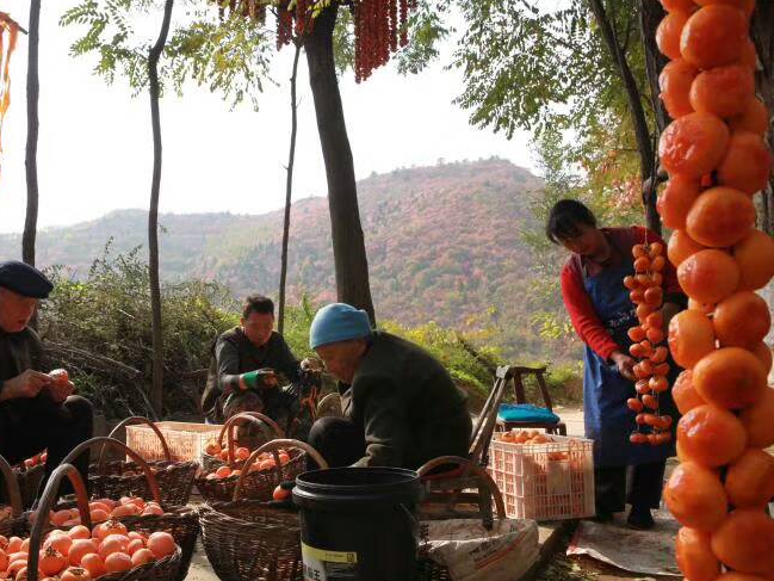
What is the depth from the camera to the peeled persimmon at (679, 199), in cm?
181.8
